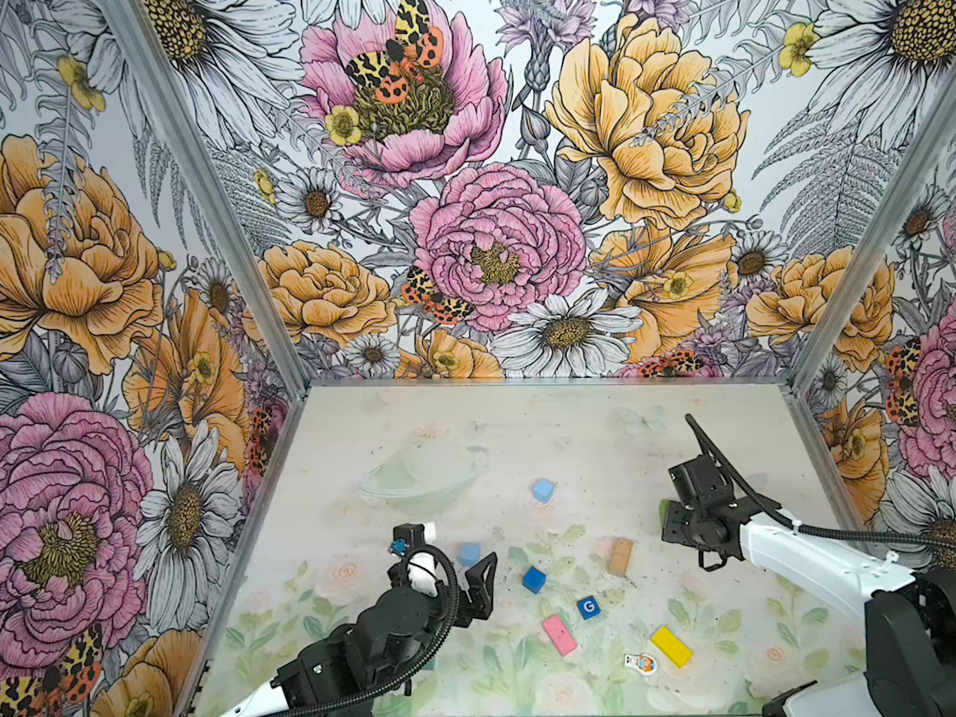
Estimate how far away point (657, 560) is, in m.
0.956
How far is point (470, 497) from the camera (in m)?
1.037
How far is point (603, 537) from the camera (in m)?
0.970
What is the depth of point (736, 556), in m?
0.649
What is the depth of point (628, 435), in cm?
114.5
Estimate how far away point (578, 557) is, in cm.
95.8
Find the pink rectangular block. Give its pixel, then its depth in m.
(556, 628), 0.864 m
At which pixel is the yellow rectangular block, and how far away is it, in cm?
(663, 634), 85.8 cm
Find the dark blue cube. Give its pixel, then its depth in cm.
(533, 579), 91.3 cm
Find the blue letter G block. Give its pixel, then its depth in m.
(587, 606), 0.883 m
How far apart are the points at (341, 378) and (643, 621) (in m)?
0.886
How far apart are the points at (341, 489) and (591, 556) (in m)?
0.508
